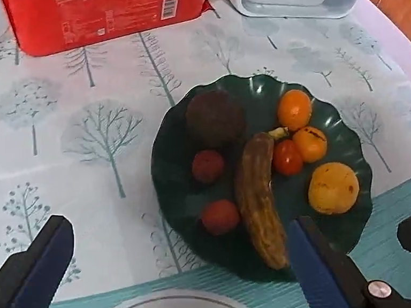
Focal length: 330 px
width of the dark round fruit @ column 214, row 118 in scene: 6 cm
depth reading for the dark green plate @ column 355, row 142: 34 cm
distance between the dark green plate @ column 355, row 142 and the dark round fruit @ column 214, row 118: 18 cm
the dark round fruit @ column 214, row 118 depth (from camera): 32 cm
